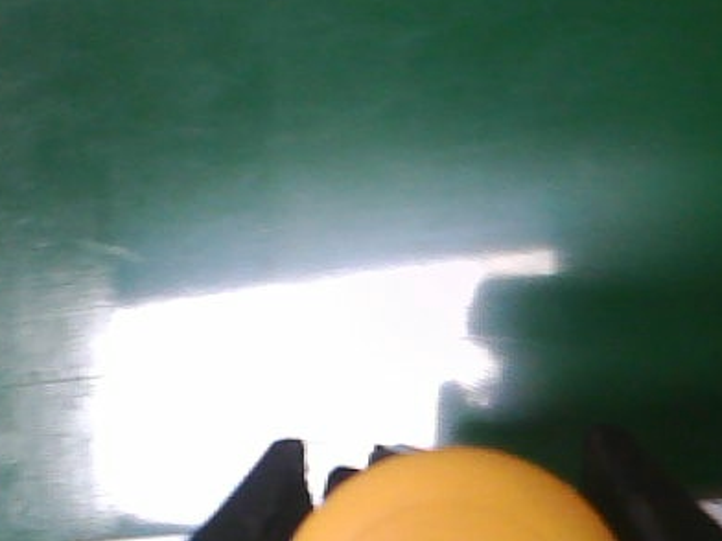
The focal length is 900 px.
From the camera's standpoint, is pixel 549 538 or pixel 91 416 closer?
pixel 549 538

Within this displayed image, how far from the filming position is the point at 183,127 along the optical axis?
0.21m

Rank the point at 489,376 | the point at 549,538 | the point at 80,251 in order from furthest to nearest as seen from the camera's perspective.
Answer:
1. the point at 80,251
2. the point at 489,376
3. the point at 549,538

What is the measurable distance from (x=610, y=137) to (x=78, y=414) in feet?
0.43

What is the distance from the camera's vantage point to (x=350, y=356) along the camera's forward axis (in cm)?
19.6

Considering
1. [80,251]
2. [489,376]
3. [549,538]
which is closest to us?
[549,538]

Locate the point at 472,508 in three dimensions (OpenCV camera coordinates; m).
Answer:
(0.011, 0.023, 0.088)

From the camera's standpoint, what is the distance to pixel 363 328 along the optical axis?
0.20m

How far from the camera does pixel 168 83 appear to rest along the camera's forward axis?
20.8cm

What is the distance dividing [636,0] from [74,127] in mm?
127

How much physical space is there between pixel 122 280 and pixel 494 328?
8.4 centimetres

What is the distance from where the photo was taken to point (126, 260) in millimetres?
209

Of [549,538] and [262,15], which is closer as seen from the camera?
[549,538]

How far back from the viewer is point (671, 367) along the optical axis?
0.594 feet

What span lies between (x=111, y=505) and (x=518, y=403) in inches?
3.64

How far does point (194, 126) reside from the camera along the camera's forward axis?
8.11 inches

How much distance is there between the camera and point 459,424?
0.625 feet

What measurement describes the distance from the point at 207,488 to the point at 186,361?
28 millimetres

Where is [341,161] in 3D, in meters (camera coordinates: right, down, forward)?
(-0.004, -0.024, 0.198)

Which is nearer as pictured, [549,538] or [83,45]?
[549,538]

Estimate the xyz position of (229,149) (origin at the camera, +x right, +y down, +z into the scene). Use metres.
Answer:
(-0.029, -0.027, 0.204)

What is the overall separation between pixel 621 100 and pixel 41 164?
0.427 feet

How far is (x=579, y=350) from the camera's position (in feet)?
0.61
